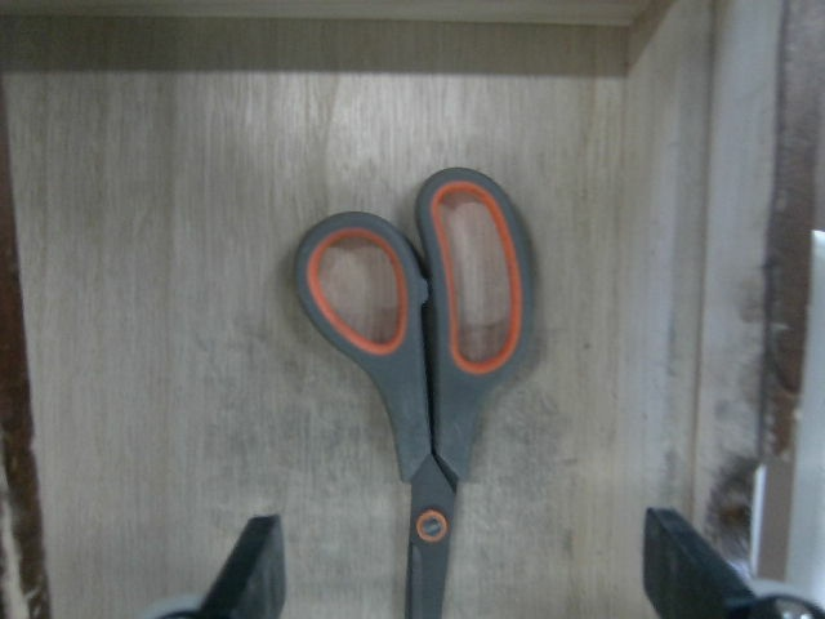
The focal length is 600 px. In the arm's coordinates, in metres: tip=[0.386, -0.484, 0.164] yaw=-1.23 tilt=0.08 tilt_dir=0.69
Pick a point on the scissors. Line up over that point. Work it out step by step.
Scissors: pixel (428, 366)
Spot straight below the gripper: (455, 477)
Gap right in the picture: about -0.009 m
Gap up in the picture: about 0.038 m
Picture right, in the arm's axes = (cos(yaw), sin(yaw)) = (cos(-1.23), sin(-1.23)) = (0.334, -0.942)
Picture up, in the arm's axes = (-sin(yaw), cos(yaw)) = (0.942, 0.334)
Move = gap right * picture right + gap up * picture up = -0.009 * (0.334, -0.942) + 0.038 * (0.942, 0.334) = (0.033, 0.021) m
Target = tip + move = (0.386, -0.484) + (0.033, 0.021) = (0.419, -0.463) m
Length of the move = sqrt(0.033^2 + 0.021^2) = 0.039 m
Lined up before the move (within 0.02 m)? 0.039 >= 0.02, so no
